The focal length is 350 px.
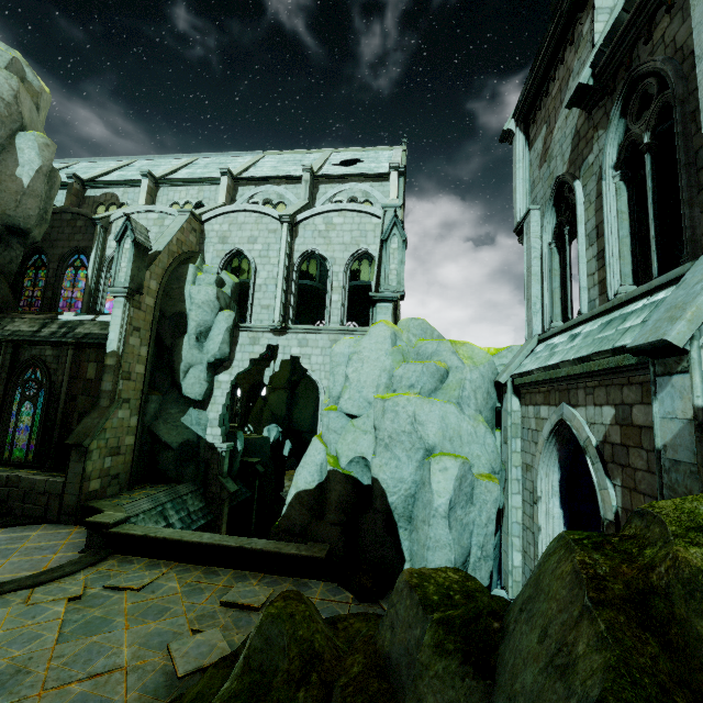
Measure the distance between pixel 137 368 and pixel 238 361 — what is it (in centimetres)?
474

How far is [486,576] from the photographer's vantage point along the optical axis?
934 centimetres

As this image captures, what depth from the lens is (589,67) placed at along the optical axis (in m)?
7.82

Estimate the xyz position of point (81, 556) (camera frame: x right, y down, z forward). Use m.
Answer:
(-8.33, 6.32, 10.85)

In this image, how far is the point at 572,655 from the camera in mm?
2199

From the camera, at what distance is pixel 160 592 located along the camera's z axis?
363 inches

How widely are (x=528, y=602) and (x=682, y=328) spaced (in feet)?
11.3

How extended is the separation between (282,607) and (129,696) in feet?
12.1

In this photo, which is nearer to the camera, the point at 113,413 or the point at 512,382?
the point at 512,382

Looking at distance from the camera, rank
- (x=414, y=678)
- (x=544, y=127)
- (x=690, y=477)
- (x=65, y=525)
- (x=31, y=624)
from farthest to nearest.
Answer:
(x=65, y=525) → (x=544, y=127) → (x=31, y=624) → (x=690, y=477) → (x=414, y=678)

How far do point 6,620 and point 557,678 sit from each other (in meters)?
11.2

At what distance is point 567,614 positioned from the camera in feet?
8.04

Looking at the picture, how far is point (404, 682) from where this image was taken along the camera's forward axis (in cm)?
371

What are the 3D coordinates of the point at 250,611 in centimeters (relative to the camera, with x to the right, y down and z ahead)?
(-249, 644, 871)

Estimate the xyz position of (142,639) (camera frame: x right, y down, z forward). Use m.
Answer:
(-4.39, 6.05, 7.38)

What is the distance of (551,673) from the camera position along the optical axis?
2.26 meters

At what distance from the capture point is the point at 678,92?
18.4ft

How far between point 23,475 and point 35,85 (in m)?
22.2

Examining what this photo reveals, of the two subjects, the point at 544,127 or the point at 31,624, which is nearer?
the point at 31,624

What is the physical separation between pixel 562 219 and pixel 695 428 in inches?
316

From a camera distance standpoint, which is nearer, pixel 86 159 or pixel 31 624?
pixel 31 624

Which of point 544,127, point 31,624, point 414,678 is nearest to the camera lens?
point 414,678

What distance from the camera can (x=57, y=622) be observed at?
7.79m
